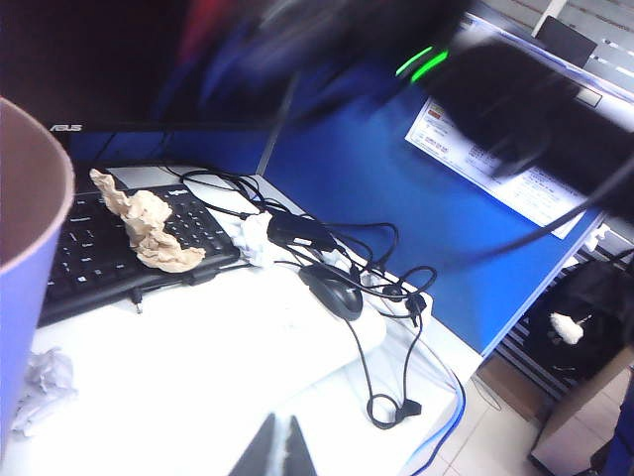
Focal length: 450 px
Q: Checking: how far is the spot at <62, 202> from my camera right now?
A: 196 mm
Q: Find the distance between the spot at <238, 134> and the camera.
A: 888 mm
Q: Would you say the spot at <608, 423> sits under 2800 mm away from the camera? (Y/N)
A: Y
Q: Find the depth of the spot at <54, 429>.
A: 360 mm
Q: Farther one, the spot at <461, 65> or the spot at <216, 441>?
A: The spot at <216, 441>
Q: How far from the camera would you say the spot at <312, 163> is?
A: 931 mm
